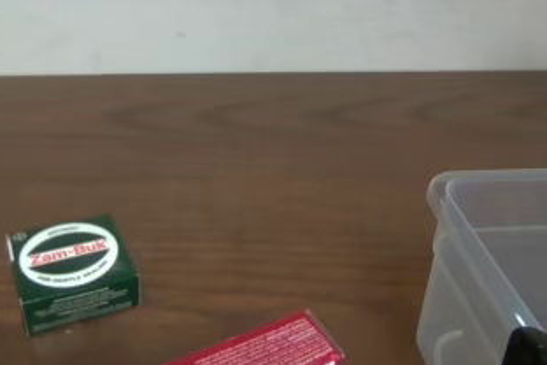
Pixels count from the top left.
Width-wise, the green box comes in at 62 mm.
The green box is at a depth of 314 mm.
